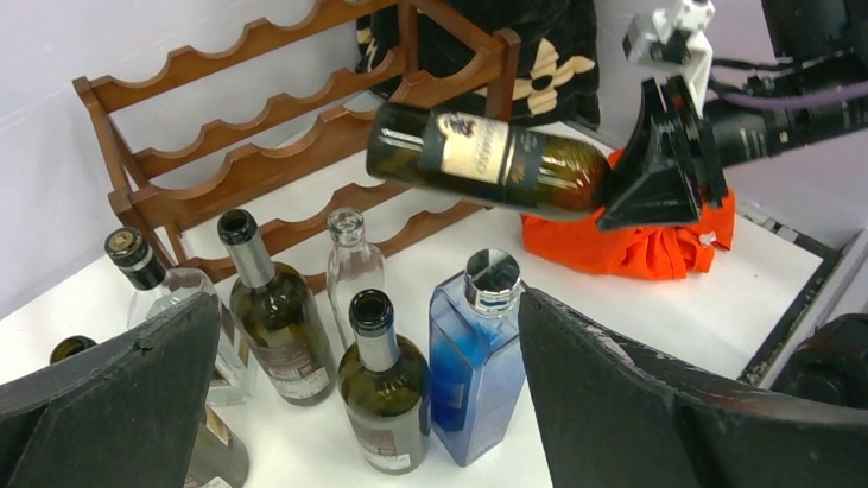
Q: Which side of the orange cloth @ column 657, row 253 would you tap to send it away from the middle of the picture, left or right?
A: Left.
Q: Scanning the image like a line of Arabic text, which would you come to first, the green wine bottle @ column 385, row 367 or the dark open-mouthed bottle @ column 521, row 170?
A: The dark open-mouthed bottle.
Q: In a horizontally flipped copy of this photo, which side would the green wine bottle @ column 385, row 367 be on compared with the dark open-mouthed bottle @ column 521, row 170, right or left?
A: Right.
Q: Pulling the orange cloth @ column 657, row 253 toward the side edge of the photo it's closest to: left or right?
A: Right.
